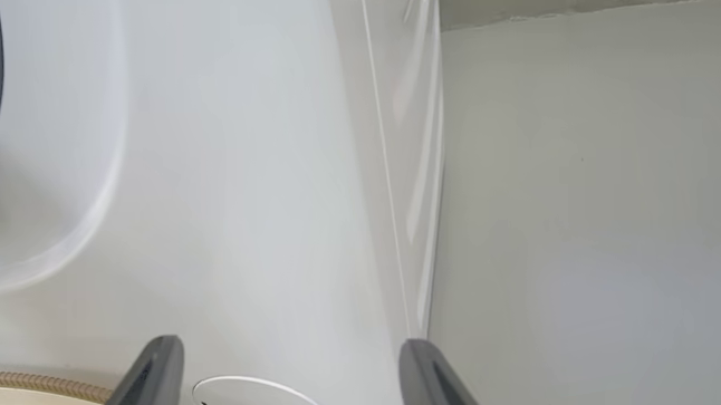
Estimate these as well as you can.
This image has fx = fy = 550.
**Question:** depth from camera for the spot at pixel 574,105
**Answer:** Estimated at 72.0 centimeters.

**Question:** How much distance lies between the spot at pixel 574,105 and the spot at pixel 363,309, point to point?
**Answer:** 52.5 centimeters

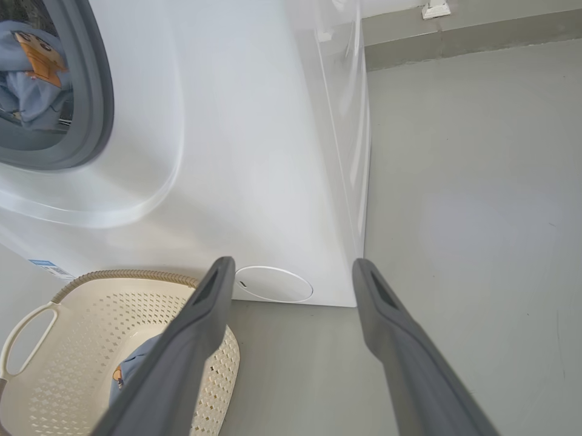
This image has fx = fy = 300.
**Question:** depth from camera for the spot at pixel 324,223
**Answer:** Estimated at 28.1 centimeters.

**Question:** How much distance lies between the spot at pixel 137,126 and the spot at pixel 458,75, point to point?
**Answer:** 74.2 centimeters

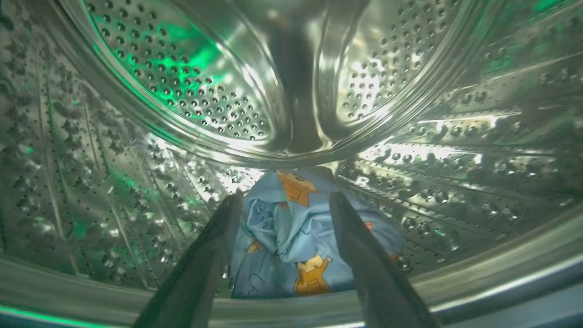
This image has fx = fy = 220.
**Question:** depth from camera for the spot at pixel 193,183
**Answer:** Estimated at 31.9 centimeters.

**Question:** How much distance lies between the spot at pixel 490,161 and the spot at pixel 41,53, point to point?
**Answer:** 48.1 centimeters

